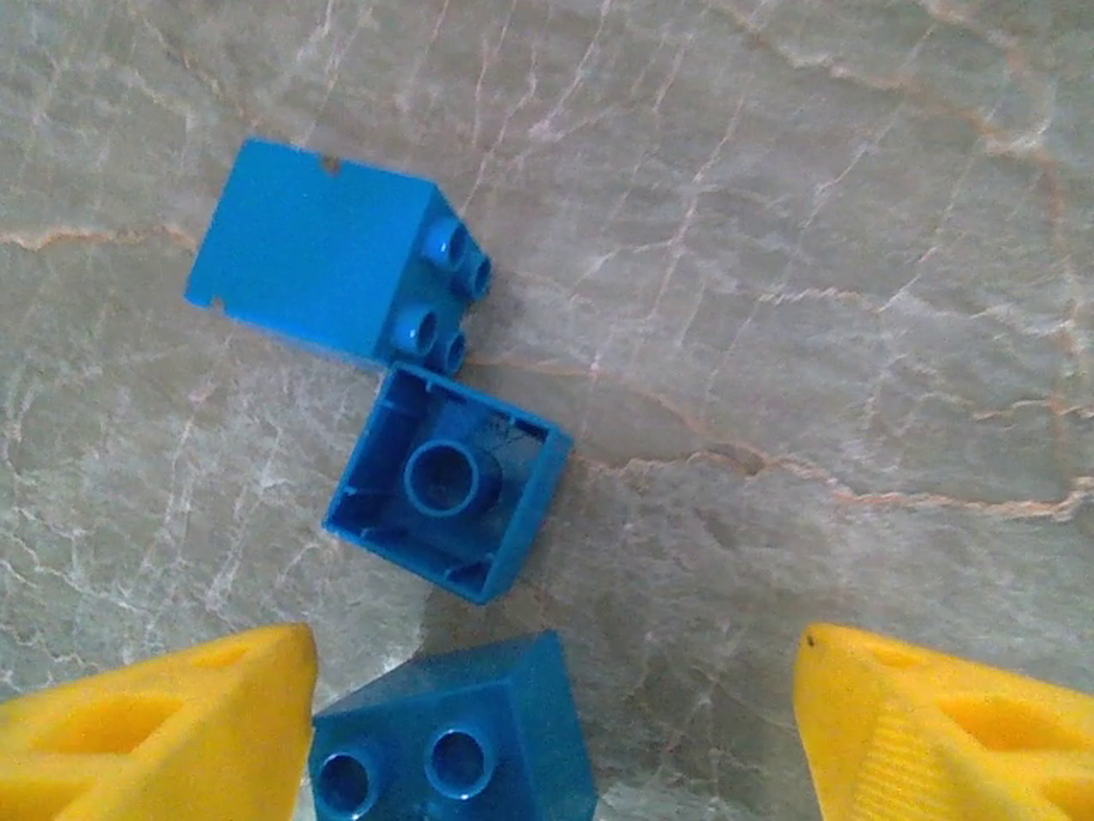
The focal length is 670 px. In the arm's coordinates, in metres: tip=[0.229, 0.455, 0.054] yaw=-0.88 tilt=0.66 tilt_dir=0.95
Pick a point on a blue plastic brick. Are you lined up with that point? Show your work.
Blue plastic brick: pixel (465, 734)
Where the gripper would land if lowered vertically: (591, 623)
Error right in the image: about -0.012 m
Error up in the image: about -0.010 m
Image right, in the arm's axes = (cos(yaw), sin(yaw)) = (cos(-0.88), sin(-0.88)) = (0.637, -0.771)
Image up, in the arm's axes = (-sin(yaw), cos(yaw)) = (0.771, 0.637)
Move = error right * image right + error up * image up = -0.012 * (0.637, -0.771) + (-0.010) * (0.771, 0.637) = (-0.015, 0.003) m
New position = tip + move = (0.229, 0.455) + (-0.015, 0.003) = (0.214, 0.458) m
Length of the move = sqrt((-0.015)^2 + 0.003^2) = 0.015 m
Lined up (within 0.02 m)? 0.015 < 0.02, so yes
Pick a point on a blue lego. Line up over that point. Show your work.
Blue lego: pixel (347, 257)
Where the gripper would land if lowered vertically: (591, 623)
Error right in the image: about -0.036 m
Error up in the image: about 0.062 m
Image right, in the arm's axes = (cos(yaw), sin(yaw)) = (cos(-0.88), sin(-0.88)) = (0.637, -0.771)
Image up, in the arm's axes = (-sin(yaw), cos(yaw)) = (0.771, 0.637)
Move = error right * image right + error up * image up = -0.036 * (0.637, -0.771) + 0.062 * (0.771, 0.637) = (0.025, 0.067) m
New position = tip + move = (0.229, 0.455) + (0.025, 0.067) = (0.254, 0.522) m
Length of the move = sqrt(0.025^2 + 0.067^2) = 0.072 m
Already lined up (within 0.02 m)? 0.072 >= 0.02, so no
